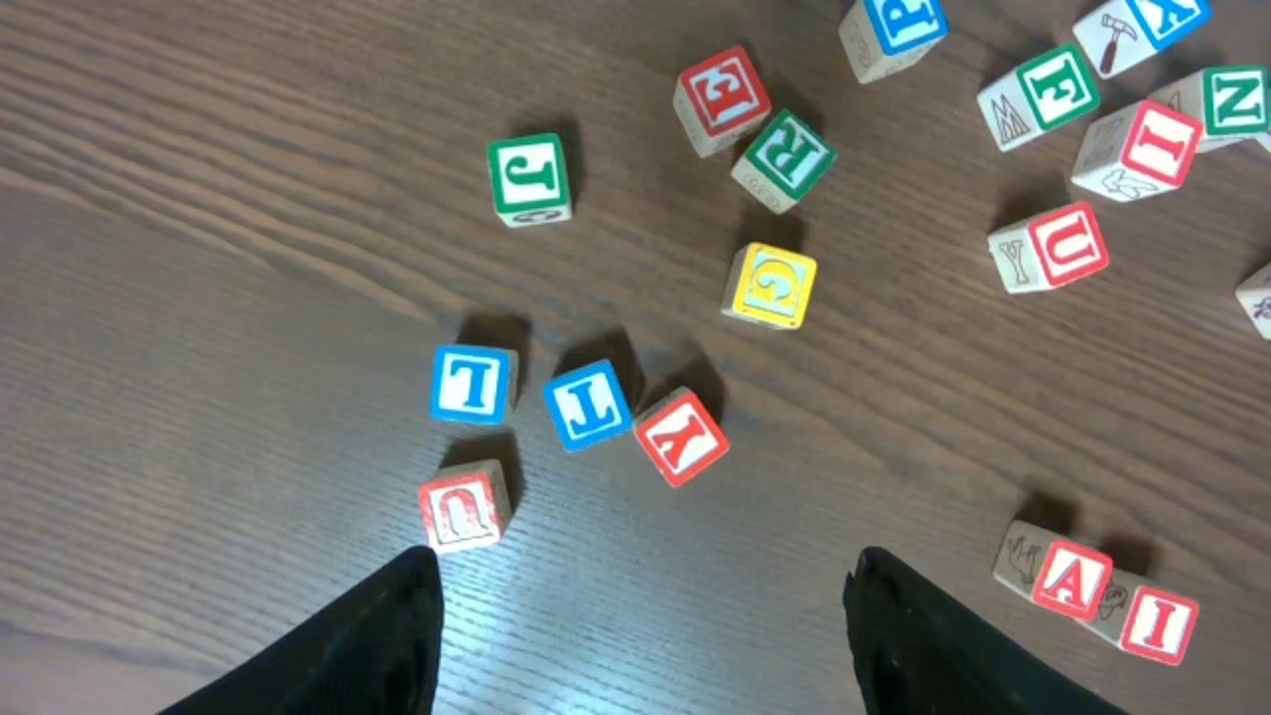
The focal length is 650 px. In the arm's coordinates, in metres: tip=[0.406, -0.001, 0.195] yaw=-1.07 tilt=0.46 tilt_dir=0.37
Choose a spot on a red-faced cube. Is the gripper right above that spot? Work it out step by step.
Red-faced cube: at (682, 437)
Going straight down, the gripper lands at: (610, 437)
Error right in the image ~ 0.030 m
Error up in the image ~ 0.000 m
Image right, in the arm's axes = (cos(yaw), sin(yaw)) = (cos(-1.07), sin(-1.07)) = (0.480, -0.877)
Image up, in the arm's axes = (-sin(yaw), cos(yaw)) = (0.877, 0.480)
Move = error right * image right + error up * image up = 0.030 * (0.480, -0.877) + 0.000 * (0.877, 0.480) = (0.014, -0.026) m
Goal = tip + move = (0.406, -0.001) + (0.014, -0.026) = (0.420, -0.027) m
Distance to move = sqrt(0.014**2 + (-0.026)**2) = 0.030 m
Lined up (within 0.02 m)? 0.030 >= 0.02, so no
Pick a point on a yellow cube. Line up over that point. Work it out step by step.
Yellow cube: at (775, 275)
Going straight down, the gripper lands at: (610, 437)
Error right in the image ~ 0.066 m
Error up in the image ~ 0.067 m
Image right, in the arm's axes = (cos(yaw), sin(yaw)) = (cos(-1.07), sin(-1.07)) = (0.480, -0.877)
Image up, in the arm's axes = (-sin(yaw), cos(yaw)) = (0.877, 0.480)
Move = error right * image right + error up * image up = 0.066 * (0.480, -0.877) + 0.067 * (0.877, 0.480) = (0.090, -0.026) m
Goal = tip + move = (0.406, -0.001) + (0.090, -0.026) = (0.496, -0.027) m
Distance to move = sqrt(0.090**2 + (-0.026)**2) = 0.094 m
Already lined up (within 0.02 m)? 0.094 >= 0.02, so no
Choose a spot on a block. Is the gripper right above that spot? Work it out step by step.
Block: at (721, 102)
Going straight down, the gripper lands at: (610, 437)
Error right in the image ~ 0.044 m
Error up in the image ~ 0.138 m
Image right, in the arm's axes = (cos(yaw), sin(yaw)) = (cos(-1.07), sin(-1.07)) = (0.480, -0.877)
Image up, in the arm's axes = (-sin(yaw), cos(yaw)) = (0.877, 0.480)
Move = error right * image right + error up * image up = 0.044 * (0.480, -0.877) + 0.138 * (0.877, 0.480) = (0.142, 0.028) m
Goal = tip + move = (0.406, -0.001) + (0.142, 0.028) = (0.548, 0.027) m
Distance to move = sqrt(0.142**2 + 0.028**2) = 0.145 m
Lined up (within 0.02 m)? 0.145 >= 0.02, so no
